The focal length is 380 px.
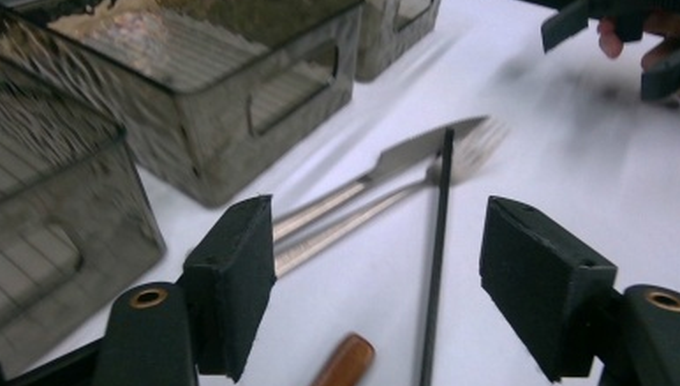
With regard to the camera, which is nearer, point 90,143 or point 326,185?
point 90,143

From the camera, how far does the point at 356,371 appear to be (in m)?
0.159

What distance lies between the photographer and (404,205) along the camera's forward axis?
0.765ft

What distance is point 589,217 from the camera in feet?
0.781

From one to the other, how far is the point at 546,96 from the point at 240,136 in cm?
27.3

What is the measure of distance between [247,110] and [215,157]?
0.097 ft

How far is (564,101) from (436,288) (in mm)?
237

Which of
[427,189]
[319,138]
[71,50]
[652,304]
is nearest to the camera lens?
[652,304]

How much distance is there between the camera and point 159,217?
21.3cm

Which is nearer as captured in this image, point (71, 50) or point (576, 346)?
point (576, 346)

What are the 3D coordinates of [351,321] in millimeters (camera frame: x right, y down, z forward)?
(6, 61, 180)

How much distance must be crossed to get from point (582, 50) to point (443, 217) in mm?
310

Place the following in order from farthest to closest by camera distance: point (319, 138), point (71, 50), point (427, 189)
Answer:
point (319, 138) > point (427, 189) > point (71, 50)

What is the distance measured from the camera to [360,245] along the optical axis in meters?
0.211

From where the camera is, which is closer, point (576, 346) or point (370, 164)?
point (576, 346)

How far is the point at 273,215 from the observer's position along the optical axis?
22.1 cm

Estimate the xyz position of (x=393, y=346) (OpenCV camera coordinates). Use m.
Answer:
(0.025, 0.070, 0.174)

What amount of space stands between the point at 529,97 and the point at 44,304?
0.355m

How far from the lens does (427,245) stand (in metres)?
0.214

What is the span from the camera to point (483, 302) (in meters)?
0.192

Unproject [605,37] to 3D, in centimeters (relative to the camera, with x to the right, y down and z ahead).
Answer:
(21.2, -12.4, 30.2)

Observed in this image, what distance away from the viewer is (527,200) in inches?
9.63

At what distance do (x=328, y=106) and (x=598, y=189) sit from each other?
0.636 ft
